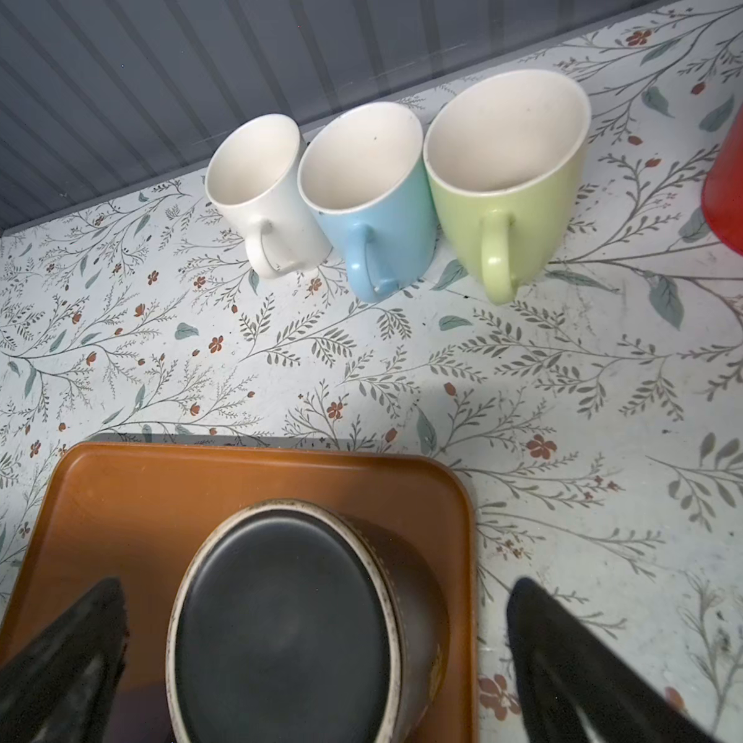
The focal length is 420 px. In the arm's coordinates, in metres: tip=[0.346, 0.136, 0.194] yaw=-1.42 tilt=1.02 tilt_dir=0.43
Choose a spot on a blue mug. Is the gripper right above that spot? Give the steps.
Blue mug: pixel (360, 176)
Where the gripper would land: (389, 600)
Offset right in the image: about -0.008 m
Offset up in the image: about 0.257 m
Image right, in the arm's axes = (cos(yaw), sin(yaw)) = (cos(-1.42), sin(-1.42)) = (0.150, -0.989)
Image up, in the arm's axes = (-sin(yaw), cos(yaw)) = (0.989, 0.150)
Move = offset right * image right + offset up * image up = -0.008 * (0.150, -0.989) + 0.257 * (0.989, 0.150) = (0.253, 0.046) m
New position = tip + move = (0.346, 0.136) + (0.253, 0.046) = (0.599, 0.182) m
Length of the move = sqrt(0.253^2 + 0.046^2) = 0.257 m
Lined up (within 0.02 m)? 0.257 >= 0.02, so no
